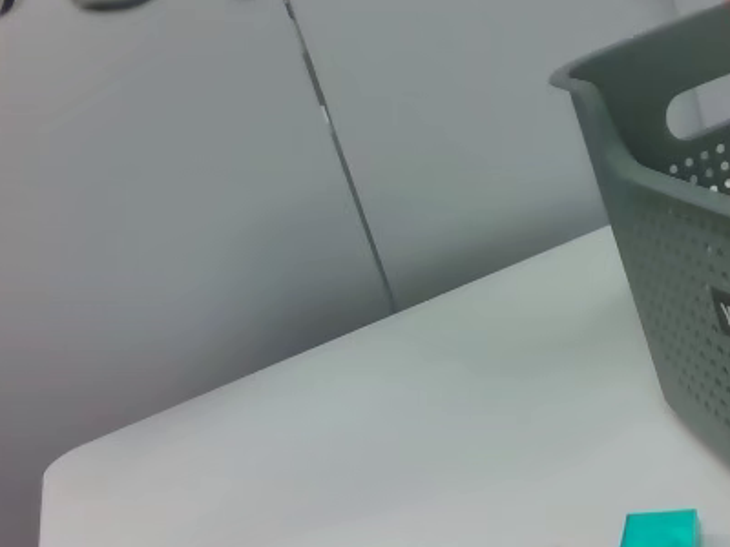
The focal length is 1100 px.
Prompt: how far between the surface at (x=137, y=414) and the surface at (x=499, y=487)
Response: Approx. 46.0 cm

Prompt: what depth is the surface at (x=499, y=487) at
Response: Approx. 60.4 cm

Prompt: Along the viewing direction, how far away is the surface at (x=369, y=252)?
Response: Approx. 96.1 cm

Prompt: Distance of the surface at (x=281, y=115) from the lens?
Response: Approx. 91.2 cm

